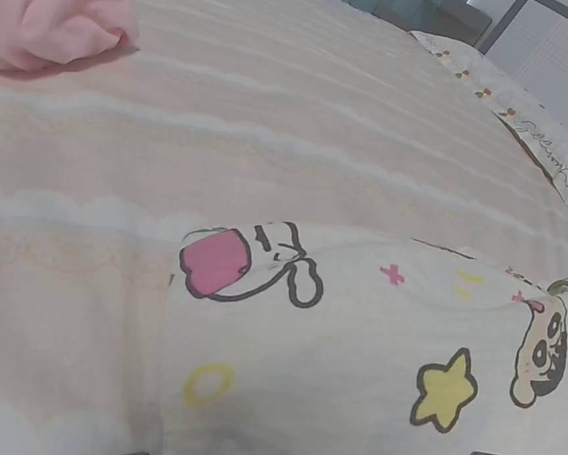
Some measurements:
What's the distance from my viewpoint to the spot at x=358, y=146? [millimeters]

It's 248mm away.

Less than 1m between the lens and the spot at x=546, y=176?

Yes

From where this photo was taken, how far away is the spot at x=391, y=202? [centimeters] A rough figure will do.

Estimated at 21cm.

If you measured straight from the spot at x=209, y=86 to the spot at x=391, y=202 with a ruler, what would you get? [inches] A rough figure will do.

My estimate is 5in.

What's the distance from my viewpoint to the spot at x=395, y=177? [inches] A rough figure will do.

Depth: 9in.

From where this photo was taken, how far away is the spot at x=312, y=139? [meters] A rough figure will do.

0.22m.

